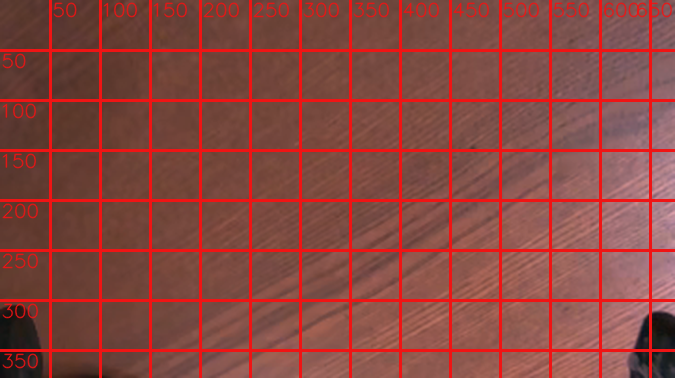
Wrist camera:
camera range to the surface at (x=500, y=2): 26.0 cm.
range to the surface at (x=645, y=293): 28.4 cm.
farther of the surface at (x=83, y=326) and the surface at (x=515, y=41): The surface at (x=83, y=326).
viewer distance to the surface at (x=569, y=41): 26.0 cm.
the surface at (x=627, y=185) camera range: 27.3 cm.
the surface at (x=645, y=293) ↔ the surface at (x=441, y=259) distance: 9.5 cm.
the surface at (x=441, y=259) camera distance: 29.2 cm.
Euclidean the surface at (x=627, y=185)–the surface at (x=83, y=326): 28.0 cm.
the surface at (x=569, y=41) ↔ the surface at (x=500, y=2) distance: 3.5 cm.
